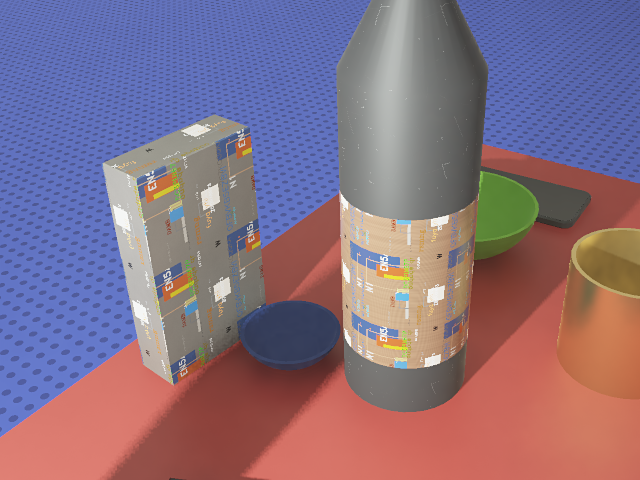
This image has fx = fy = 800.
From the lens, the bowl located at 290,334 is about 0.6 m away.
Measured from the camera, the point at 102,254 sits behind the point at 621,296 by 1.8 m.
The camera's distance to the box located at 188,242 comes out to 0.5 m.
From the lens, the point at 567,82 is about 3.3 m away.
